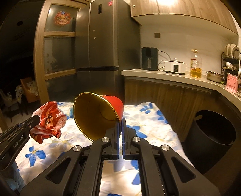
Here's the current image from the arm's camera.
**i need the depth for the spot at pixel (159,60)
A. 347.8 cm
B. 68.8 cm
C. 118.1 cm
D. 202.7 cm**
C

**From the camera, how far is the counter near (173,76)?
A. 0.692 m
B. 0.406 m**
A

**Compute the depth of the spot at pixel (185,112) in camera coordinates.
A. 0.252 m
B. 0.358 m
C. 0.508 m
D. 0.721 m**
D

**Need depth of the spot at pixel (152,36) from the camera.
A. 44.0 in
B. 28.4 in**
A

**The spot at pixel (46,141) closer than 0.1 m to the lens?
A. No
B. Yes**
A

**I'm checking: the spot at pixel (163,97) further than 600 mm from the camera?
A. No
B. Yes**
B

